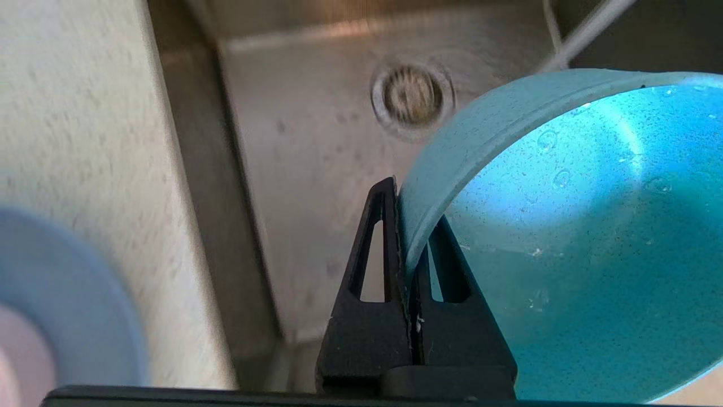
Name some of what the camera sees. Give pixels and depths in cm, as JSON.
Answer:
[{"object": "pink bowl", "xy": [8, 362], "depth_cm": 17.5}, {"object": "grey-blue plate", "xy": [68, 294], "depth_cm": 21.1}]

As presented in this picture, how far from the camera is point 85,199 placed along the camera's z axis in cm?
20.7

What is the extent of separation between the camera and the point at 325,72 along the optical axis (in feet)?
1.496

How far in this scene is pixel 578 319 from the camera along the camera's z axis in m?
0.147

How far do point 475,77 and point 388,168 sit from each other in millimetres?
177

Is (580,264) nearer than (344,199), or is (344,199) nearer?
(580,264)

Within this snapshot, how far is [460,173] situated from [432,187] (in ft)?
0.034

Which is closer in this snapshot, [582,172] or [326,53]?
[582,172]

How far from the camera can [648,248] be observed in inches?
5.55

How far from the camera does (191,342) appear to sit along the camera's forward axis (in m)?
0.213

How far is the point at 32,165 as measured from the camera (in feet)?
0.668

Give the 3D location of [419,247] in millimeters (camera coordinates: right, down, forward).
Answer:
(14, 10, 91)

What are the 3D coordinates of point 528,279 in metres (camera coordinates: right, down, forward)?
(0.070, 0.030, 0.156)

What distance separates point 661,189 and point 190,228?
0.234 meters

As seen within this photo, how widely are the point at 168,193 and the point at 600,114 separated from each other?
222 mm

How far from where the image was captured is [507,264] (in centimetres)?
15.8

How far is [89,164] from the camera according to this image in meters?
0.210

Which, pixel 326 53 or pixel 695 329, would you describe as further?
pixel 326 53
